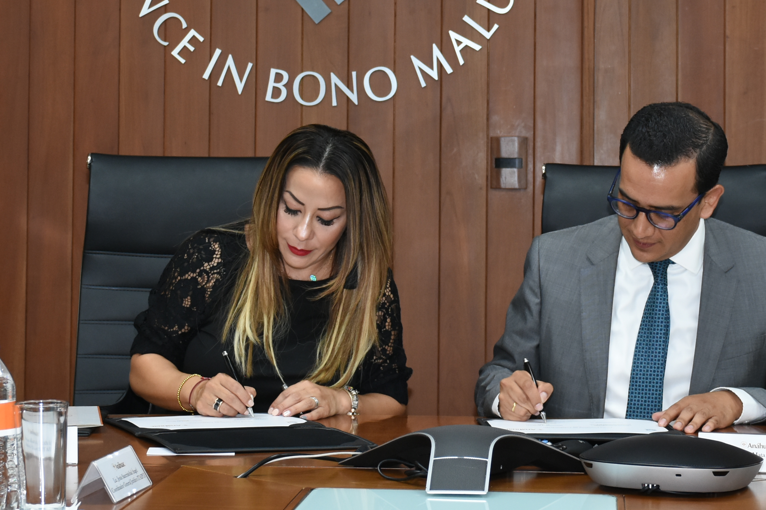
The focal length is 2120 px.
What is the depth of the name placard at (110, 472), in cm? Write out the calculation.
Edge pixels: (76, 498), (144, 467)
Real size ≈ 9.4 cm
Apparent size = sqrt((144 - 76)^2 + (498 - 467)^2) = 75 px
Distance from the camera = focal length * real size / apparent size = 2120 * 9.4 / 75 = 265.7 cm
